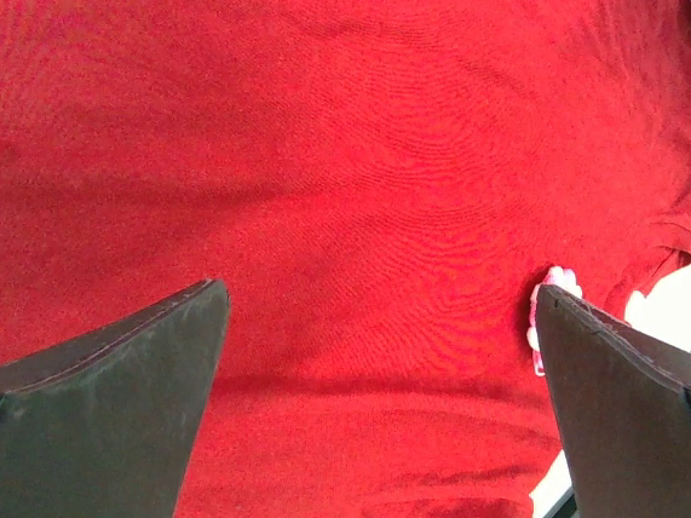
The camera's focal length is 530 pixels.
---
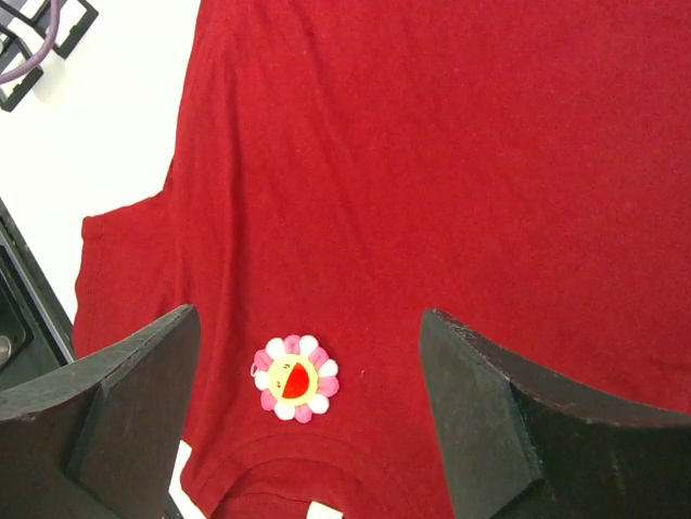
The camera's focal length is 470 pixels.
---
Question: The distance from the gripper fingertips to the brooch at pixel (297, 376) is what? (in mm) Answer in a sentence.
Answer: Distance is 231 mm.

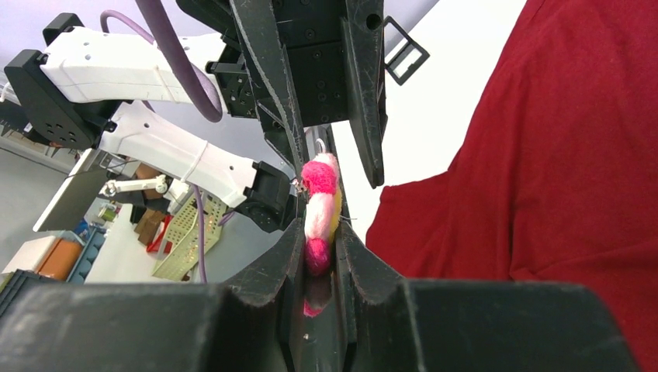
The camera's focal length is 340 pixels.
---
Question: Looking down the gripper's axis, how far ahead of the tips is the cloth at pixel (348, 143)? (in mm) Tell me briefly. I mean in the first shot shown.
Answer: 104 mm forward.

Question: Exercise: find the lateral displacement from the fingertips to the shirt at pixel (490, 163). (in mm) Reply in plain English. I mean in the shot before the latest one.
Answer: Roughly 135 mm to the right for the shirt at pixel (490, 163).

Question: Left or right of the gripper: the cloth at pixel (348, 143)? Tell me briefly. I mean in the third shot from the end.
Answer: Left for the cloth at pixel (348, 143).

